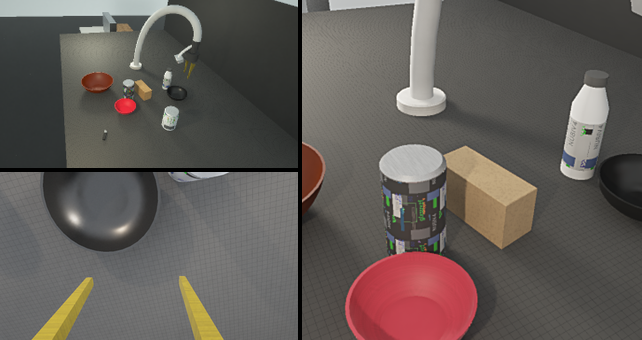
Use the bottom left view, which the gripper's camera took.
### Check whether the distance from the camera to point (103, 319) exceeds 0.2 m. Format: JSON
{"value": true}

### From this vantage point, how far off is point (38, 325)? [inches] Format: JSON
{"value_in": 12.0}

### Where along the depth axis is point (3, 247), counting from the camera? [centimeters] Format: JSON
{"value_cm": 24.7}

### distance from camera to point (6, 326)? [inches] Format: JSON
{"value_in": 12.0}

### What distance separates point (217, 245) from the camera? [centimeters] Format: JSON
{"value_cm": 25.0}

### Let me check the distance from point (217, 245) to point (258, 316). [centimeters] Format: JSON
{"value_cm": 16.9}

